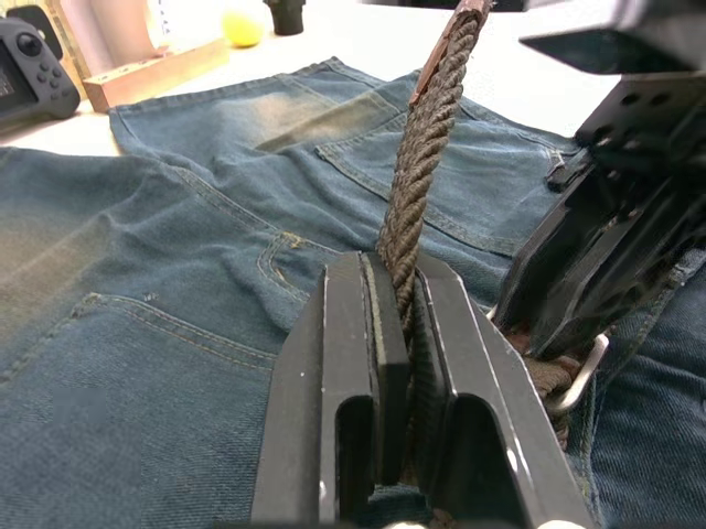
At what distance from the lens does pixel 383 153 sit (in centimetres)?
35.9

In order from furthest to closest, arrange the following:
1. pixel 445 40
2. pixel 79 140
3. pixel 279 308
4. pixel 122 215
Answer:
pixel 79 140 > pixel 122 215 > pixel 279 308 > pixel 445 40

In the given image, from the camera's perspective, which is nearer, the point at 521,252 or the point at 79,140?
the point at 521,252

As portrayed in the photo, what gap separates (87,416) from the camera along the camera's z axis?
0.610 ft

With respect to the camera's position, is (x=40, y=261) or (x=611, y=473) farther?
(x=40, y=261)

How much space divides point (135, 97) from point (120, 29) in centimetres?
10.7

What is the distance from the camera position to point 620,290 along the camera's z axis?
0.477ft

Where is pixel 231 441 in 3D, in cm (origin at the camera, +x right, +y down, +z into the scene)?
(-5.0, 7.3, 17.5)

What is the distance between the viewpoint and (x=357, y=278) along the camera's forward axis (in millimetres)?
76

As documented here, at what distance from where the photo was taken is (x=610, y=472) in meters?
0.152

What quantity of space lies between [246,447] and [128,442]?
51 millimetres

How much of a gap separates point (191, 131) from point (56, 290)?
21.9 cm

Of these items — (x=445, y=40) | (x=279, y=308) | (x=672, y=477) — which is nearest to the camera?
(x=445, y=40)

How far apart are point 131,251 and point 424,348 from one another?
25.4 cm

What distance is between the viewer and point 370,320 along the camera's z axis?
6.9 centimetres

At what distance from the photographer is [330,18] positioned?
80.1 cm

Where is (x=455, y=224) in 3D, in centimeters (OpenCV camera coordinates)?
(6.6, -2.6, 27.6)

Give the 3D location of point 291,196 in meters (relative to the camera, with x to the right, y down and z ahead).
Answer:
(-0.044, -0.048, 0.305)

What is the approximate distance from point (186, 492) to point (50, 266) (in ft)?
0.620

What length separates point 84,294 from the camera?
0.803ft

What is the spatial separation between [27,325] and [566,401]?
26.7 centimetres

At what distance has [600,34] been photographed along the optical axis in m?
0.117
